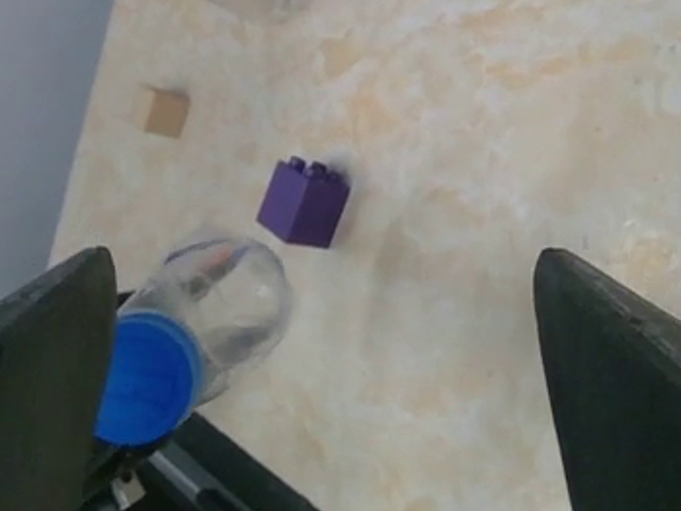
Suppose the purple cube at 303,203 were placed in the bottle at 229,307's spot. Would it appear larger in the camera image than it does now?
(1) yes
(2) no
Answer: 1
Would the bottle at 229,307 be cut away before the middle if you cropped the photo bit by bit from its right side?
(1) yes
(2) no
Answer: 2
If the camera faces along -z, as in OpenGL, which would have the smaller z coordinate, the purple cube at 303,203 or the bottle at 229,307?
(1) the purple cube
(2) the bottle
Answer: 1
